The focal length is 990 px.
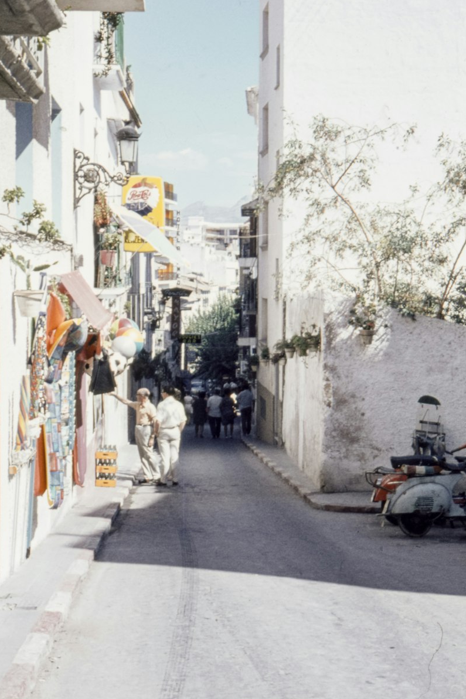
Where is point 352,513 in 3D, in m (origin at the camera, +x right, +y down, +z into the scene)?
(1.89, 2.59, 15.71)

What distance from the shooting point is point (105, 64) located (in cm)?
1969

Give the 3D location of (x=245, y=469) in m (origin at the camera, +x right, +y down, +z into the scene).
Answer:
(0.29, 2.81, 23.26)

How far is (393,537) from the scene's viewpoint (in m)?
13.3

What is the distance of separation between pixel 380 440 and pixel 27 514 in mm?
7980

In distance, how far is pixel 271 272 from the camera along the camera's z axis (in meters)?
30.9

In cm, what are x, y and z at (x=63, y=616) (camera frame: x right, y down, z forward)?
(-146, 230, 853)

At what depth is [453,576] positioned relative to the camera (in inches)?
419

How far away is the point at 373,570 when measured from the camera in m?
10.9

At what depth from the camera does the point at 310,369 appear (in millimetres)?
19498

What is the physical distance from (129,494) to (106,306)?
186 inches

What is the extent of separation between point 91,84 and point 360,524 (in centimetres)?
1009

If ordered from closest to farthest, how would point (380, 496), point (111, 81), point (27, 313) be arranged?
point (27, 313), point (380, 496), point (111, 81)

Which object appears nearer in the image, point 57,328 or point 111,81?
point 57,328

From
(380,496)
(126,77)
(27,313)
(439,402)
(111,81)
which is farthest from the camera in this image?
(126,77)

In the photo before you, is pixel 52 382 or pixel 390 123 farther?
pixel 390 123

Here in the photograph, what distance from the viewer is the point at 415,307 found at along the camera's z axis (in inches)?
704

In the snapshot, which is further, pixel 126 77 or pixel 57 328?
pixel 126 77

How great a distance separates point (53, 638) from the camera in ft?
26.3

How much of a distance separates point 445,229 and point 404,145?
7859 millimetres

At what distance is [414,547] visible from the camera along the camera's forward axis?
12427mm

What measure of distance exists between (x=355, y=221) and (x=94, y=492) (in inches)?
301

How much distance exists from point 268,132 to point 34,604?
23.3 metres
